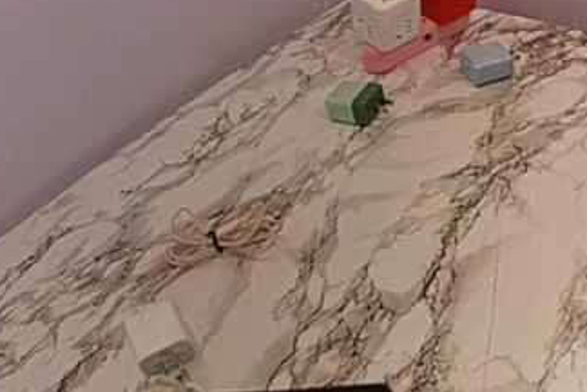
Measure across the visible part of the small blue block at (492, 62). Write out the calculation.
Physical size ≈ 5.0 cm
Edge pixels: (462, 70), (510, 58)
Size in the image = √((510 − 462)² + (70 − 58)²) = 49 px
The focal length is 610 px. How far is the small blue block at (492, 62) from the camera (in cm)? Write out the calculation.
Distance from the camera = focal length × physical size / size in the image = 610 × 5.0 / 49 = 62.2 cm
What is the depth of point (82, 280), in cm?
50.2
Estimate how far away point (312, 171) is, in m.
0.546
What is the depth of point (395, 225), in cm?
46.9
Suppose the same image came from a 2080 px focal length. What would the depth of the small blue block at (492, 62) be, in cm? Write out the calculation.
Distance from the camera = focal length × physical size / size in the image = 2080 × 5.0 / 49 = 212.2 cm
